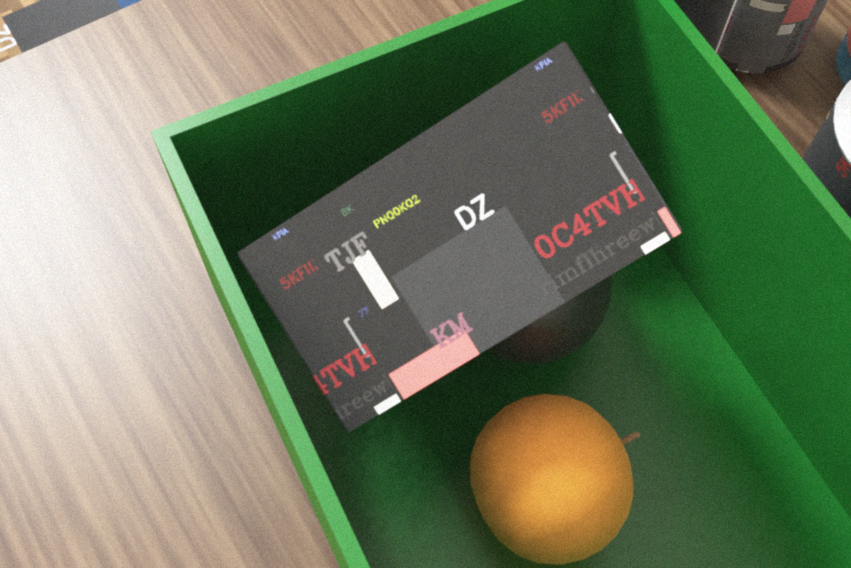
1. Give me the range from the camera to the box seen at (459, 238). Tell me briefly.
Somewhere near 32.6 centimetres.
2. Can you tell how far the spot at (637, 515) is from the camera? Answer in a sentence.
It's 41.1 centimetres away.
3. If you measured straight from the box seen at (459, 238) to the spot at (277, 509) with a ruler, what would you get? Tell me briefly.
Looks like 15.7 centimetres.
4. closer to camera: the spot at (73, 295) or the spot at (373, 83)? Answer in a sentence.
The spot at (373, 83) is closer to the camera.
